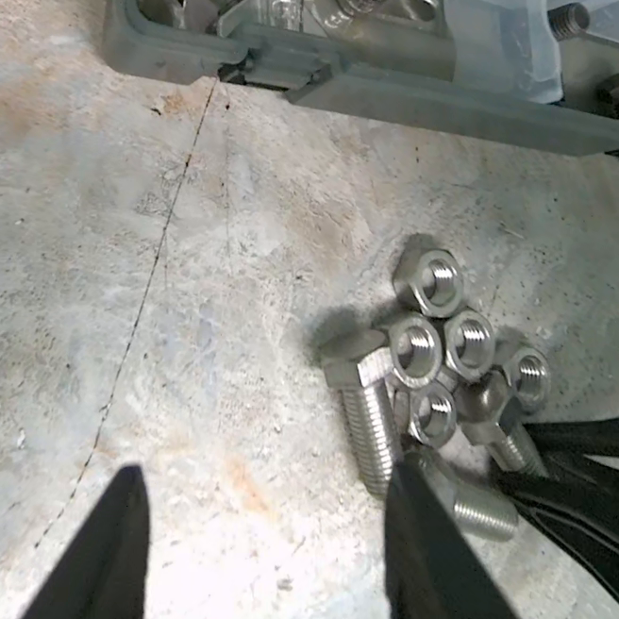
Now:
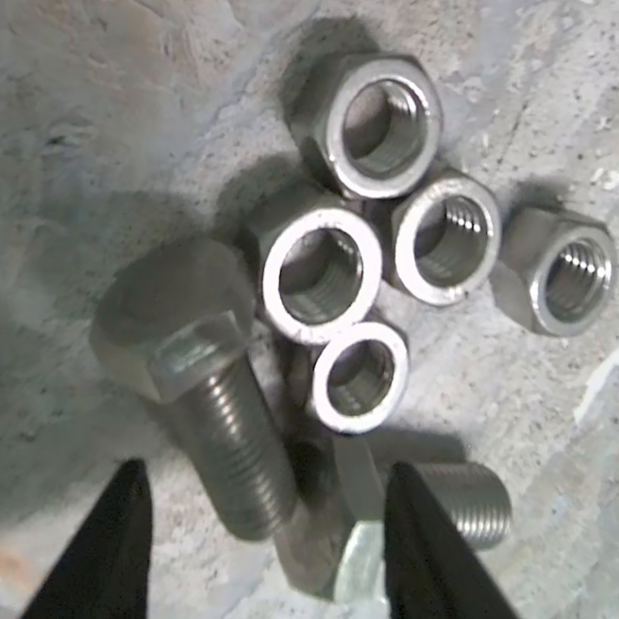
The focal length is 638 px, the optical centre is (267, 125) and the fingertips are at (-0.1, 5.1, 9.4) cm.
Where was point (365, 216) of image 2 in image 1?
[433, 326]
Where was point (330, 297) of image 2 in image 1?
[418, 366]
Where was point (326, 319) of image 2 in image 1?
[418, 375]
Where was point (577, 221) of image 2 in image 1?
[531, 346]
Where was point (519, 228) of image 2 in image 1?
[502, 350]
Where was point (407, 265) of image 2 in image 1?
[452, 354]
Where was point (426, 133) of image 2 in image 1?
[455, 290]
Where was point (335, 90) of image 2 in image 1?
[416, 265]
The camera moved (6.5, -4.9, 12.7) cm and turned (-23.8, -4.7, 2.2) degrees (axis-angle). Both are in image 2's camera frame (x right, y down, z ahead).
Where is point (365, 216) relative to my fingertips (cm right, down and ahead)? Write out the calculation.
In image 1: (433, 326)
Lens distortion: small, but non-square pixels can throw off triangulation
Depth ~ 11.6 cm
Right of the camera ~ 1.8 cm
Down from the camera ~ 1.5 cm
From the fingertips = (right, down, depth) - fingertips = (1.8, 1.5, 11.6) - (-0.1, 5.1, 9.4) = (1.9, -3.6, 2.2) cm
Would closing now pinch that exact spot? no
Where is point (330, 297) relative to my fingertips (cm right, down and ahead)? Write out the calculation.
In image 1: (418, 366)
Lens distortion: small, but non-square pixels can throw off triangulation
Depth ~ 11.5 cm
Right of the camera ~ 1.1 cm
Down from the camera ~ 2.9 cm
From the fingertips = (right, down, depth) - fingertips = (1.1, 2.9, 11.5) - (-0.1, 5.1, 9.4) = (1.2, -2.2, 2.1) cm
Would closing now pinch that exact spot? no
